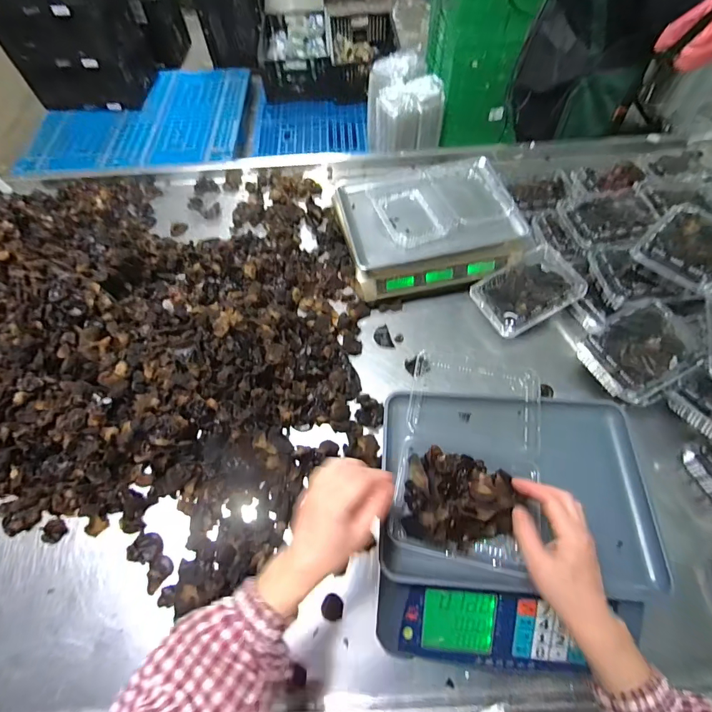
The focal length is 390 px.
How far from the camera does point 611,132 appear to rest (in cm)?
114.5

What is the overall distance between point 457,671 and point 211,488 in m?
0.435

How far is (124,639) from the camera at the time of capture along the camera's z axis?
56.0 centimetres

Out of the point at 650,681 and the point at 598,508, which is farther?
the point at 598,508

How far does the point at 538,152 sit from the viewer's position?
108.7 centimetres

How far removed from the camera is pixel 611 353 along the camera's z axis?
0.642 meters

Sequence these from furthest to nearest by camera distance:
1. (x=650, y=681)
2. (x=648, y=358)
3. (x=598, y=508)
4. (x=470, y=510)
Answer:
(x=648, y=358), (x=598, y=508), (x=470, y=510), (x=650, y=681)

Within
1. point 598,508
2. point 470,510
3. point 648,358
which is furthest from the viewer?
point 648,358

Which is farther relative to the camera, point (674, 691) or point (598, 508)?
point (598, 508)

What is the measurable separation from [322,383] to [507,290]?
1.358ft

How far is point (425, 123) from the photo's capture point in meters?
1.927

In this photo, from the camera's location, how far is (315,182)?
39.79 inches

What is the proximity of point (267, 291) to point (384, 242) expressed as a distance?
26.0 cm

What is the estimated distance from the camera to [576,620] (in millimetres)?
351

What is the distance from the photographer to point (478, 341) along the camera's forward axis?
82.9 cm

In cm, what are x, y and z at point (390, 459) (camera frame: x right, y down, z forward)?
(4.6, 14.0, 52.7)

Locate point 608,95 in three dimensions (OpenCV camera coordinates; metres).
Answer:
(0.681, -0.703, 1.058)

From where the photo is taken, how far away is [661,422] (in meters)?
0.673

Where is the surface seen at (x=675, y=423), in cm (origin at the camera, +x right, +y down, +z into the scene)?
(53.2, 11.3, 65.3)

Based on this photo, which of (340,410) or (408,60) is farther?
(408,60)

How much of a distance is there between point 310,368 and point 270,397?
0.286ft

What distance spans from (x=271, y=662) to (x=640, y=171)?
1188 millimetres

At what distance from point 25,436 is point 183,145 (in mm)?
2264
